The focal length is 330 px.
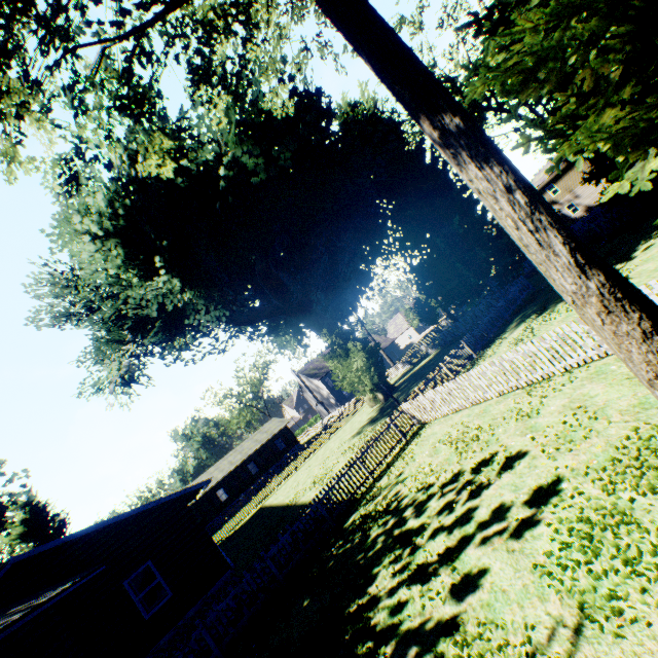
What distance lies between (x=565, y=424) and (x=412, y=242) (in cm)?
3063

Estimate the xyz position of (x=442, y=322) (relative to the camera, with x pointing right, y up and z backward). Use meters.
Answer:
(16.66, 0.98, -48.25)

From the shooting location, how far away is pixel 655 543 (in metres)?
4.12

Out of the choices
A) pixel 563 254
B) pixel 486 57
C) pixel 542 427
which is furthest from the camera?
pixel 486 57

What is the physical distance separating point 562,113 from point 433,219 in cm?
2191

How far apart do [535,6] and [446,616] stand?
1417 centimetres

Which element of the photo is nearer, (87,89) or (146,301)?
(87,89)

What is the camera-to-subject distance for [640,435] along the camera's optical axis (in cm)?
571

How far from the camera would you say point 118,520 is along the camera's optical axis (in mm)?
13195

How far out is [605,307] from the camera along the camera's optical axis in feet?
14.2

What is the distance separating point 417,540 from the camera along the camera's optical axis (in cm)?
789

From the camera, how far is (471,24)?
925cm

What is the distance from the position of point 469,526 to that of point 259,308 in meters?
28.0

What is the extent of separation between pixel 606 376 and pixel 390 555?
6878mm

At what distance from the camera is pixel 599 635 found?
12.0 feet

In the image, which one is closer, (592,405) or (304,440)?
(592,405)

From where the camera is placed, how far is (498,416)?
10484mm

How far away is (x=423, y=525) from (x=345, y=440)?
20.1m

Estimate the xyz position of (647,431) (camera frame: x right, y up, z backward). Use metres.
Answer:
(5.53, -1.78, -5.71)

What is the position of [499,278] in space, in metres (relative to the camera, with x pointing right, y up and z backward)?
(14.89, 4.45, -28.78)

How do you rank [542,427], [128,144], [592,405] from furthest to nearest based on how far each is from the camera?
[128,144] → [542,427] → [592,405]

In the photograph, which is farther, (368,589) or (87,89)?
(368,589)

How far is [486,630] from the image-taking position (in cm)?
472
